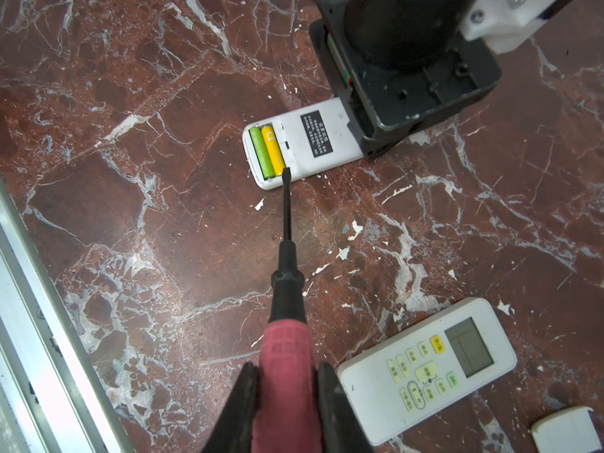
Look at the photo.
How much farther than the spot at pixel x=71, y=371 is the spot at pixel x=526, y=91 from the camera? Answer in metres. Answer in JSON. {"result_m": 0.072}
Would you say the spot at pixel x=533, y=139 is behind the spot at pixel x=389, y=427, depth-wise, from the camera's view? Answer in JSON. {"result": true}
Does the spot at pixel x=99, y=395 appear deeper in the image than the spot at pixel x=422, y=63? Answer in JSON. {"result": true}
How far does the spot at pixel x=102, y=294 lie from the point of view of this shot? Answer in metres. Answer in JSON. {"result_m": 0.201}
I'd like to know the distance between the spot at pixel x=99, y=395 and the spot at pixel x=526, y=91. Answer in metres. Answer in JSON. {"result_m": 0.454}
